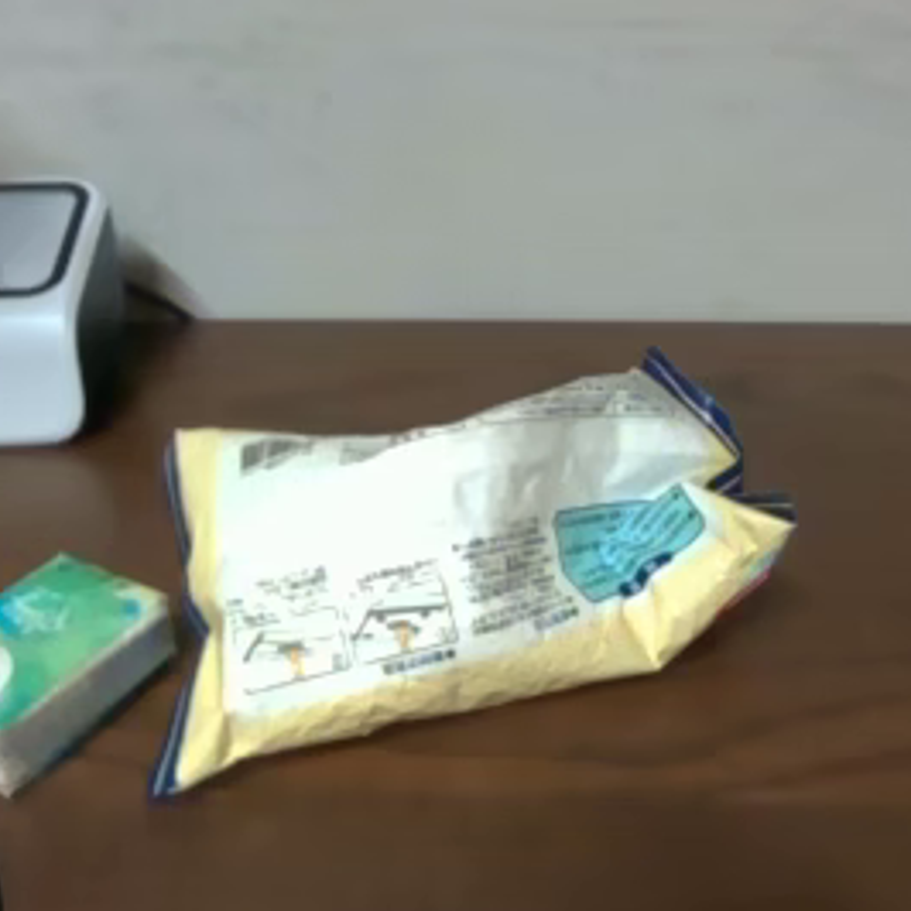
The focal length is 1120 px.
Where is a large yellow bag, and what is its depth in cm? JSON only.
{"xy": [477, 563], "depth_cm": 33.2}
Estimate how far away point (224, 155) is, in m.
0.56
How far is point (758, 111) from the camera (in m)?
0.55
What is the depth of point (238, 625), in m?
0.32
